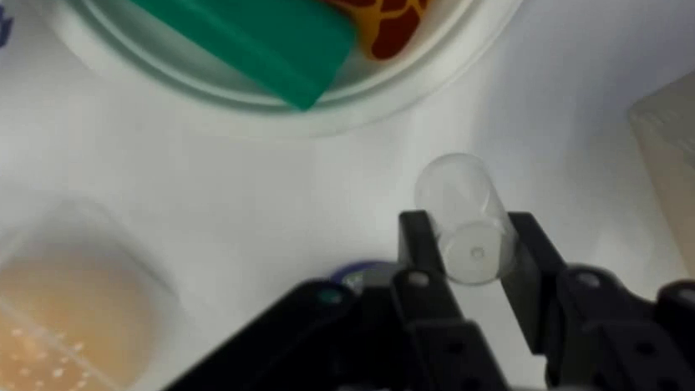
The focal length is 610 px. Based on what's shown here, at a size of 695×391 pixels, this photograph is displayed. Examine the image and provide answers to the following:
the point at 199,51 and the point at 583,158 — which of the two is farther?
the point at 583,158

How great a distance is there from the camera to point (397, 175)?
215 millimetres

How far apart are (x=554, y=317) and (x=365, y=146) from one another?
9.6 centimetres

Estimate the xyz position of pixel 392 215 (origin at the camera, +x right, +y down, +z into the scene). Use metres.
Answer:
(0.016, 0.007, 0.223)

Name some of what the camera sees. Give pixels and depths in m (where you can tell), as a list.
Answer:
- table [283,191]: 0.216 m
- clear cap [456,188]
- plate [458,49]: 0.181 m

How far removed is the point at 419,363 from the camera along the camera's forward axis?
0.311 feet

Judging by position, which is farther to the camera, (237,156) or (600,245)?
(600,245)

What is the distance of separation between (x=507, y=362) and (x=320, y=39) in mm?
170

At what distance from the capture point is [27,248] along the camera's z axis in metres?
0.216

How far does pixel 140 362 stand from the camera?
0.755ft

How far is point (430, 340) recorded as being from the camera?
100 millimetres

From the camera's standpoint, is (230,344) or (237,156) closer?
(230,344)

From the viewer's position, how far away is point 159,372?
253 mm

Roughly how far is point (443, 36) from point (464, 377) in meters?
0.117

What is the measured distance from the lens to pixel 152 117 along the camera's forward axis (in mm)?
200

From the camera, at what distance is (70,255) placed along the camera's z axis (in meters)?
0.218

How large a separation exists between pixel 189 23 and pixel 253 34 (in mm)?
16

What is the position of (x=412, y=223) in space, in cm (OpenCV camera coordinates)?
(1.7, 0.7, 15.9)
